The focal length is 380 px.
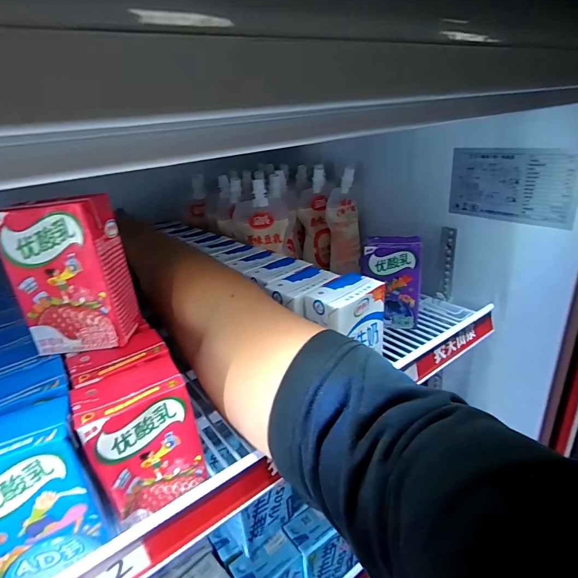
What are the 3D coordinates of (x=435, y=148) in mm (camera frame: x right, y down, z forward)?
(184, -177, 480)

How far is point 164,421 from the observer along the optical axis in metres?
0.245

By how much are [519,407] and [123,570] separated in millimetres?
482

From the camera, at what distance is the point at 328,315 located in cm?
32.6

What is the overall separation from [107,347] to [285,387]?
13.9 cm

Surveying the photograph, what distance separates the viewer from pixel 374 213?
61.3cm

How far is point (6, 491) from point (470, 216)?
49.8cm

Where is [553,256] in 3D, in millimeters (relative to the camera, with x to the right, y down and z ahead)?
(277, -34, 398)

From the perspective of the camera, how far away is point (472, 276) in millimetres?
487

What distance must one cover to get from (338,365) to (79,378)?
17.3 centimetres

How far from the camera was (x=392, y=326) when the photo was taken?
18.41 inches

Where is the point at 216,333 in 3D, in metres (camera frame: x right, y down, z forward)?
(-0.055, 0.033, 0.287)

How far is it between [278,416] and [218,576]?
0.814 feet

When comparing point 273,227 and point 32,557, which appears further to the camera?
point 273,227

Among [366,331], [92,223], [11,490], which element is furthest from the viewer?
[366,331]

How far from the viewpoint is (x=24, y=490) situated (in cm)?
21.0

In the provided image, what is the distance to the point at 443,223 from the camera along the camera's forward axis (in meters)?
0.500

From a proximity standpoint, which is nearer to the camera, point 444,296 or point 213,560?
point 213,560

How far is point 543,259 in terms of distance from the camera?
1.333 ft

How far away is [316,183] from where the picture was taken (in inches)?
22.74

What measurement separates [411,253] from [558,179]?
15.6cm

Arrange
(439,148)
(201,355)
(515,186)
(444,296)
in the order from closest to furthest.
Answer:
(201,355), (515,186), (439,148), (444,296)

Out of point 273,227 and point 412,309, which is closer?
point 412,309
